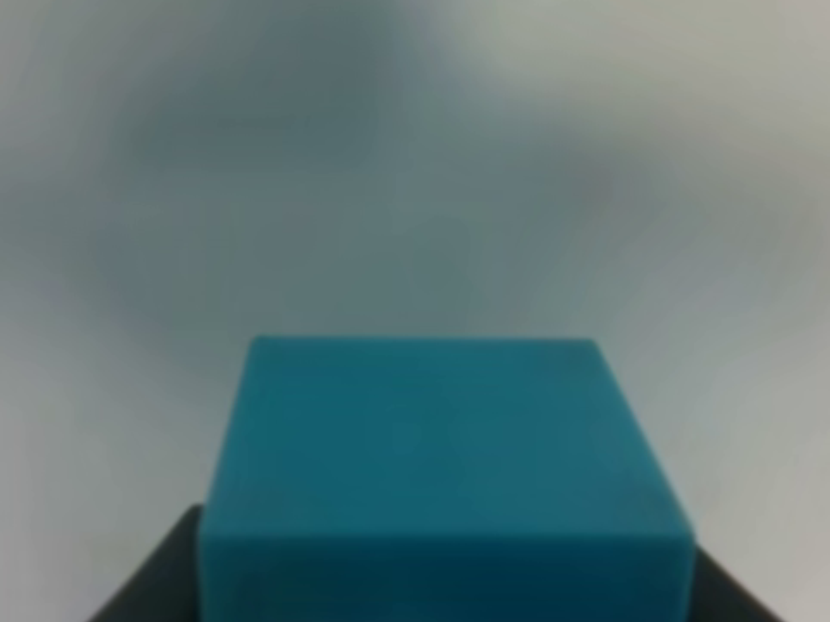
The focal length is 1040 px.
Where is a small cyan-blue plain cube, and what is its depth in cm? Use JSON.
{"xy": [439, 517], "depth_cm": 8.9}
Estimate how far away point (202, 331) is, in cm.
15.0
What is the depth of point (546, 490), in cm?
9.5
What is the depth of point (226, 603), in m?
0.09
